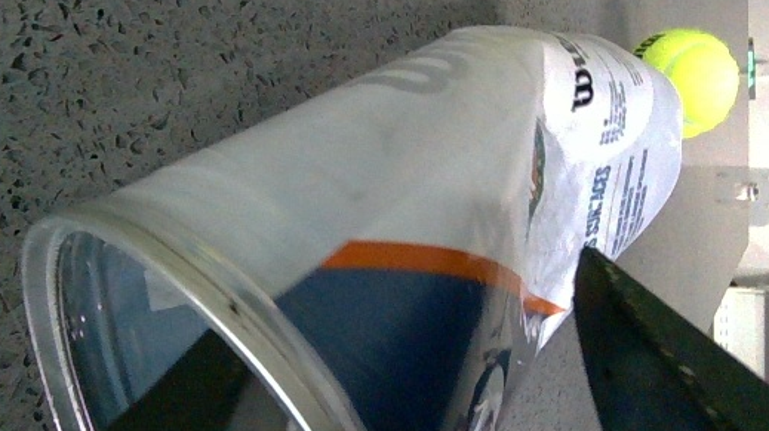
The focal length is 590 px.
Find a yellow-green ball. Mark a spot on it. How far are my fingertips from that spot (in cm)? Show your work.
Where the fingertips would meet: pixel (432, 271), depth ≈ 10.2 cm
Yellow-green ball: pixel (692, 57), depth ≈ 34.5 cm
Forward = object depth - fingertip depth = 34.5 - 10.2 = 24.3 cm
Right of the fingertips ≈ 17.4 cm
Down from the fingertips ≈ -7.4 cm
Distance = sqrt(forward^2 + right^2 + down^2) = sqrt(24.3^2 + 17.4^2 + (-7.4)^2) = 30.8 cm
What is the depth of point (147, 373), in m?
0.11
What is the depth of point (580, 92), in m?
0.15
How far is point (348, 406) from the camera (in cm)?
6.9
